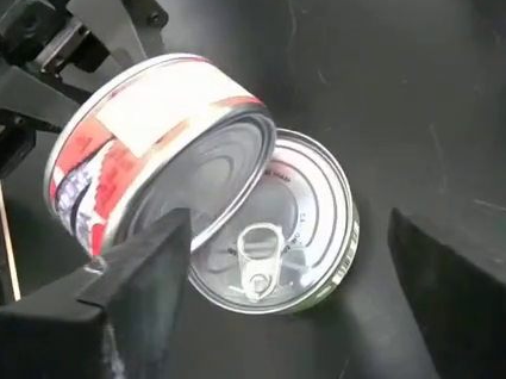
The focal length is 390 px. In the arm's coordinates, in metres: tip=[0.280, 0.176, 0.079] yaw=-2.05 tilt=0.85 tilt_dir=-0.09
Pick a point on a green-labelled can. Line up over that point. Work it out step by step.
Green-labelled can: pixel (293, 253)
Spot straight below the gripper: (345, 257)
Offset right in the picture ≈ -0.020 m
Offset up in the picture ≈ 0.002 m
Picture right, in the arm's axes = (cos(yaw), sin(yaw)) = (cos(-2.05), sin(-2.05)) = (-0.461, -0.887)
Picture up, in the arm's axes = (-sin(yaw), cos(yaw)) = (0.887, -0.461)
Move = offset right × picture right + offset up × picture up = -0.020 × (-0.461, -0.887) + 0.002 × (0.887, -0.461) = (0.011, 0.017) m
Target = tip + move = (0.280, 0.176) + (0.011, 0.017) = (0.291, 0.193) m
Distance to move = √(0.011² + 0.017²) = 0.02025 m
Lined up before moving (within 0.02 m)? 0.02025 ≥ 0.02, so no
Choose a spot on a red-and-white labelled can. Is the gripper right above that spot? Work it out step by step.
Red-and-white labelled can: pixel (151, 129)
Spot straight below the gripper: (345, 257)
Offset right in the picture ≈ -0.034 m
Offset up in the picture ≈ 0.025 m
Picture right, in the arm's axes = (cos(yaw), sin(yaw)) = (cos(-2.05), sin(-2.05)) = (-0.461, -0.887)
Picture up, in the arm's axes = (-sin(yaw), cos(yaw)) = (0.887, -0.461)
Move = offset right × picture right + offset up × picture up = -0.034 × (-0.461, -0.887) + 0.025 × (0.887, -0.461) = (0.038, 0.019) m
Target = tip + move = (0.280, 0.176) + (0.038, 0.019) = (0.318, 0.195) m
Distance to move = √(0.038² + 0.019²) = 0.042 m
Lined up (within 0.02 m)? 0.042 ≥ 0.02, so no
